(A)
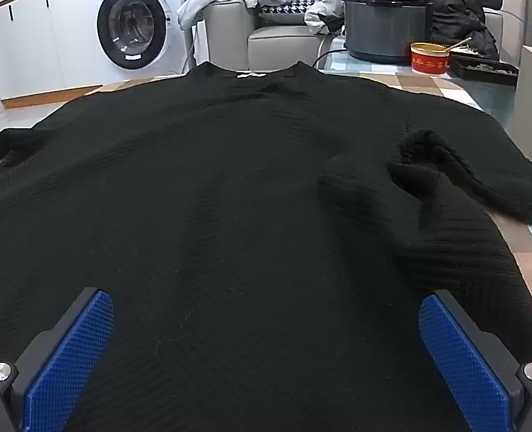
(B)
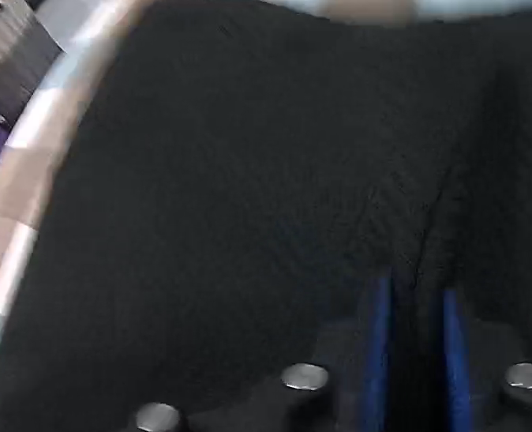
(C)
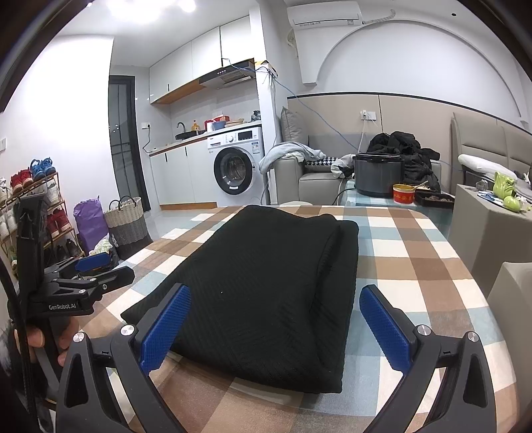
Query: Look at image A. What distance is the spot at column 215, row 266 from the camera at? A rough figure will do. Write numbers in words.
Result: Twenty-six centimetres
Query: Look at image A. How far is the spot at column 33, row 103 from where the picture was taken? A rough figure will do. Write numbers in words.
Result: Two hundred sixty-eight centimetres
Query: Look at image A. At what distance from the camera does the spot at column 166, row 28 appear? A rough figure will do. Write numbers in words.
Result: Two hundred five centimetres
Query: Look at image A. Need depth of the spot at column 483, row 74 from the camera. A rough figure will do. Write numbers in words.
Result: Ninety-three centimetres
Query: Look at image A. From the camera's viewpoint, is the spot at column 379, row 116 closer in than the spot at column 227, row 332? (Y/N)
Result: N
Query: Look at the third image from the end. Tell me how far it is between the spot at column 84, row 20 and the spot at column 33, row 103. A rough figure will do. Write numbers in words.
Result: Ninety-eight centimetres
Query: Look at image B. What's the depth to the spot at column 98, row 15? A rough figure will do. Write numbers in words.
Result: Fifty-two centimetres
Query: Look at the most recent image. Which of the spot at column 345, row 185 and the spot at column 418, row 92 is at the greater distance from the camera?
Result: The spot at column 418, row 92
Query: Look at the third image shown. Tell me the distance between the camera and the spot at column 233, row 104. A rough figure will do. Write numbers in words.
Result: Two hundred seventy-three centimetres
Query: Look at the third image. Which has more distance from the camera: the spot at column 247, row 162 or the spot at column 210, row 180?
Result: The spot at column 210, row 180
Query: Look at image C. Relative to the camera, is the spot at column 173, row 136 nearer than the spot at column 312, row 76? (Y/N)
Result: N
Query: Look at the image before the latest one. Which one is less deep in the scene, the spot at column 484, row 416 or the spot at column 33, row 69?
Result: The spot at column 484, row 416
